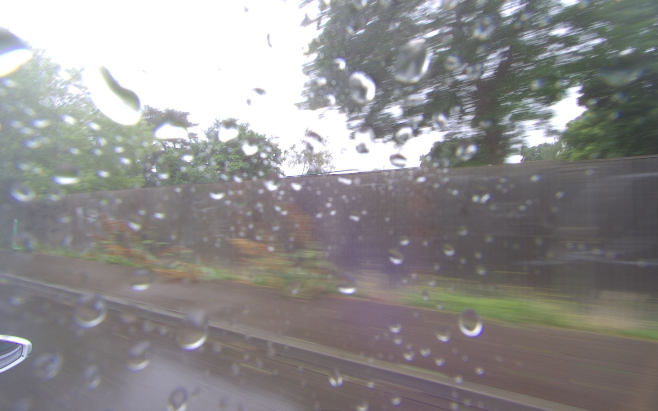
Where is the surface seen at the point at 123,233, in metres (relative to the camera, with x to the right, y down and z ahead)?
(-6.08, 0.62, 9.95)

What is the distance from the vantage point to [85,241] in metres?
11.2

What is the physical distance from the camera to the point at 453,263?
16.8ft

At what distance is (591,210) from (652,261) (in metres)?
0.82

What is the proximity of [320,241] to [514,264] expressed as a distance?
321cm

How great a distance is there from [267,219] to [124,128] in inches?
491

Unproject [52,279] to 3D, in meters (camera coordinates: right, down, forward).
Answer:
(-5.93, 1.39, 7.22)

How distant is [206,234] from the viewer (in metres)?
8.01

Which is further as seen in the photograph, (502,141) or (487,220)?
(502,141)

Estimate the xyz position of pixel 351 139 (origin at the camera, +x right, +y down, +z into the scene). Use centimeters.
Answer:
(94, -302, 1462)

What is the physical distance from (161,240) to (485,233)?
7879mm

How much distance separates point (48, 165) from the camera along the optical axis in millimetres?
13825

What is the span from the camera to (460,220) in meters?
5.02

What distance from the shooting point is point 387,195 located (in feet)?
18.6

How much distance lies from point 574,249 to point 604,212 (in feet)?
1.80

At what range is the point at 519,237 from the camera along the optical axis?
15.2ft

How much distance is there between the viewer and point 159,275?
748 cm

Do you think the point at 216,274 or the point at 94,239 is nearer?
the point at 216,274

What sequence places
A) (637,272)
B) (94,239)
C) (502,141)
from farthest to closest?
(502,141) > (94,239) > (637,272)

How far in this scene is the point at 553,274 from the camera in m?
4.47

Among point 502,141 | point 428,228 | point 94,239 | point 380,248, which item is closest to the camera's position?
point 428,228

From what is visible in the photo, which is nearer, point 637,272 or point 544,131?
point 637,272

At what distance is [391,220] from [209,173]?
5078 cm
